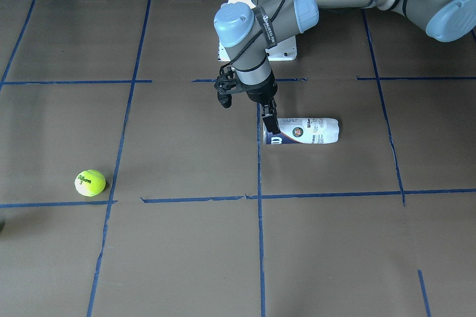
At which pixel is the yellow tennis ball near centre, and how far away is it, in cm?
(88, 183), 76.7 cm
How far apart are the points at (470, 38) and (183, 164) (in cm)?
110.5
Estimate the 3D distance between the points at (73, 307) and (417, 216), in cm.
88.1
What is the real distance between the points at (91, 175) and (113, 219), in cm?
12.8
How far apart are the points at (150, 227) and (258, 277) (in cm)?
30.7
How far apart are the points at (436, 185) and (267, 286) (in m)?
0.548
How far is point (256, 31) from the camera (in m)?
0.566
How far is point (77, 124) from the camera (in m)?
0.894
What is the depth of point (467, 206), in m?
0.851
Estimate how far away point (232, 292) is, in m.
0.732
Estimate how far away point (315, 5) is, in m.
0.572
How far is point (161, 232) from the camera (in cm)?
78.3
